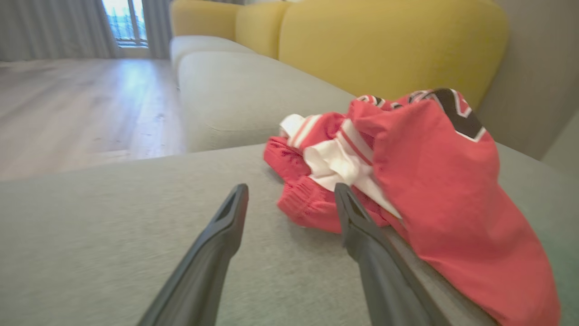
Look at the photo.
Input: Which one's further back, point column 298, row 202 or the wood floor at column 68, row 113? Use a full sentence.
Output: Looking at point column 298, row 202 and the wood floor at column 68, row 113, the one further back is the wood floor at column 68, row 113.
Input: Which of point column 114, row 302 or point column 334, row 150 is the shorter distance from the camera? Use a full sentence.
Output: Of the two, point column 114, row 302 and point column 334, row 150, the one nearest the camera is point column 114, row 302.
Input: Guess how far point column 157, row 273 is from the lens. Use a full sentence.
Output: The estimated depth of point column 157, row 273 from the camera is 5.8 inches.
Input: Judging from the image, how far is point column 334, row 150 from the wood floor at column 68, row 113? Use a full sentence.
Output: Point column 334, row 150 and the wood floor at column 68, row 113 are 67.1 inches apart.
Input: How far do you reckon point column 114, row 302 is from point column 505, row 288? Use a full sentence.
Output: The real-world distance between point column 114, row 302 and point column 505, row 288 is approximately 10.1 inches.
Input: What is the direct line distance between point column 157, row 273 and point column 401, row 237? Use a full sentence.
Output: A string stretched from point column 157, row 273 to point column 401, row 237 would measure 7.5 inches.
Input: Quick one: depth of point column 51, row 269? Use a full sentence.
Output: The estimated depth of point column 51, row 269 from the camera is 5.6 inches.
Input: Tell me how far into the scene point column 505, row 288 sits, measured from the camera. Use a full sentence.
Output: Point column 505, row 288 appears at a camera distance of 5.7 inches.
